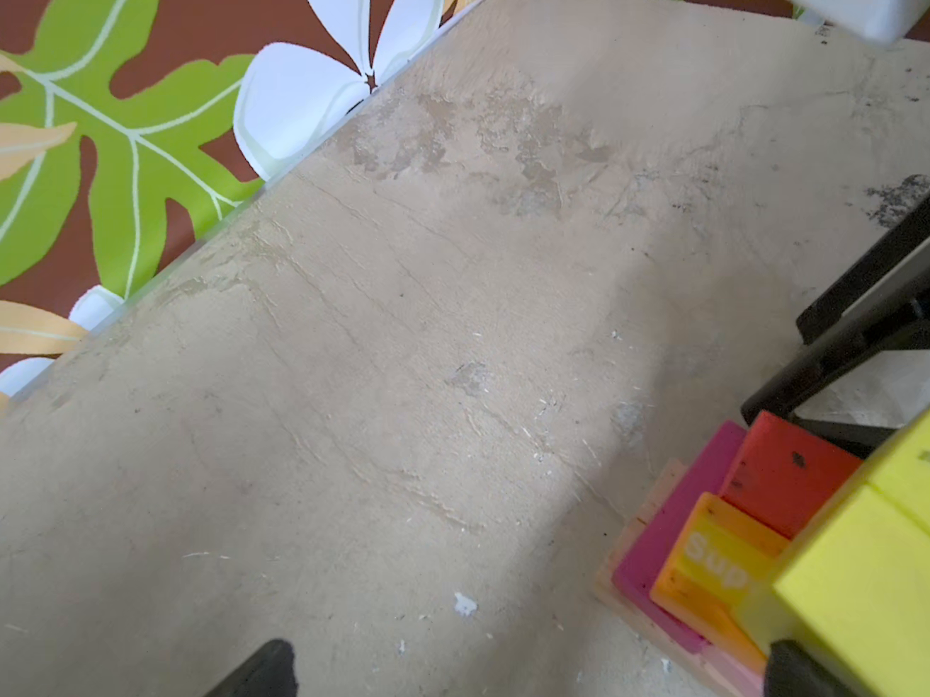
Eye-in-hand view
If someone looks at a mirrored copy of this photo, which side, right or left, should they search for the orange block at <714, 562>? Left
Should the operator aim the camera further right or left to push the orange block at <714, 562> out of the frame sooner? Left
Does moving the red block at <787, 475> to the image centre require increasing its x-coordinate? No
